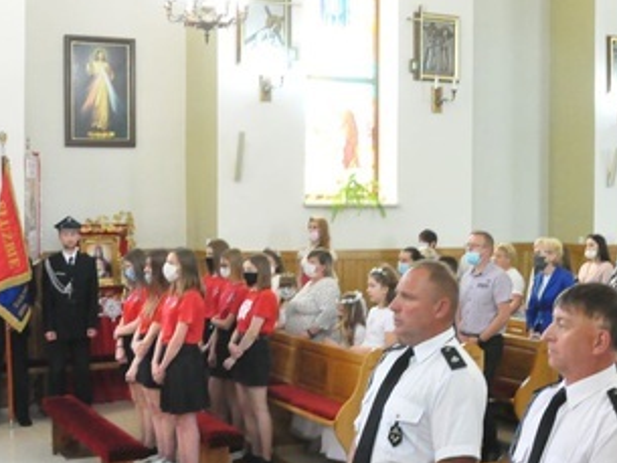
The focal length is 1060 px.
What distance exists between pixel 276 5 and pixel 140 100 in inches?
70.4

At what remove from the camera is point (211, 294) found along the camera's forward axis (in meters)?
8.21

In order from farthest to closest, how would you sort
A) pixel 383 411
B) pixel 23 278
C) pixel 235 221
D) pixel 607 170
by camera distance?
pixel 607 170, pixel 235 221, pixel 23 278, pixel 383 411

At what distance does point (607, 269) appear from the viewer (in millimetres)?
8289

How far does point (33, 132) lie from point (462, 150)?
478cm

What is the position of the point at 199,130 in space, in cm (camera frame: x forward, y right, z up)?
(1159, -116, 109)

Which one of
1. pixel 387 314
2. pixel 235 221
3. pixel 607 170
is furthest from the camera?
pixel 607 170

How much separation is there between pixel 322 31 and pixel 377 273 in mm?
5943

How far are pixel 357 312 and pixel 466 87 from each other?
15.8ft

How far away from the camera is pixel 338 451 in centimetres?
786

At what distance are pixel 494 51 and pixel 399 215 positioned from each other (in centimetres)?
301

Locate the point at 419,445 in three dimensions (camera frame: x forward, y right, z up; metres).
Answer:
(3.10, 0.33, -0.63)

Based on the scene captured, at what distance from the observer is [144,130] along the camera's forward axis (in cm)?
1170

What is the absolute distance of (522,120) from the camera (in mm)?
13935

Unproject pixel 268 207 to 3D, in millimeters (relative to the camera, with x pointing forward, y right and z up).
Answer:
(11380, -418, 257)

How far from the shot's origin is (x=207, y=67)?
37.3ft

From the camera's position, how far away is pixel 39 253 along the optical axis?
416 inches

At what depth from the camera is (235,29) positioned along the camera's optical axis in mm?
11116

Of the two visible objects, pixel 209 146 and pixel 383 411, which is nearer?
pixel 383 411

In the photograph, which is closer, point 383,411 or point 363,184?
point 383,411

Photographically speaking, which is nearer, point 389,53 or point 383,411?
point 383,411

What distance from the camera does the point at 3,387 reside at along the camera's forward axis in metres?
10.3

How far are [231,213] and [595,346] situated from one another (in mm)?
8781
